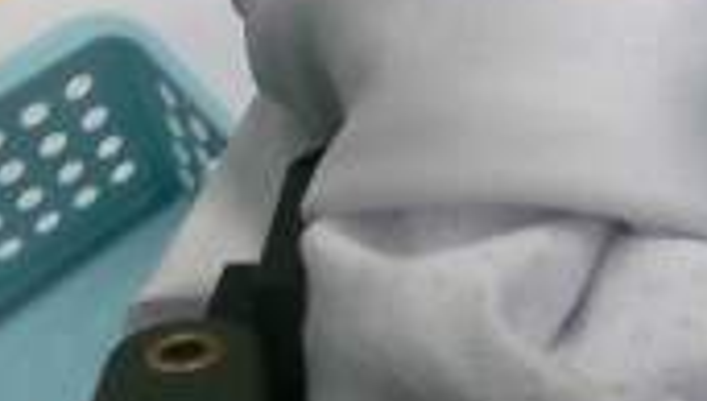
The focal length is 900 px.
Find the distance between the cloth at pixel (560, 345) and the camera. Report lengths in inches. 2.8 in.
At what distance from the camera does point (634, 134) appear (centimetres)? 7.4 cm.
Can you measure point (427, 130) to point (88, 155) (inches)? 9.2 in.
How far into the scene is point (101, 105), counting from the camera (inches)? 11.2 in.
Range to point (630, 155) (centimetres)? 7.4 cm.
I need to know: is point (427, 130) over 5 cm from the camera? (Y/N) Y.
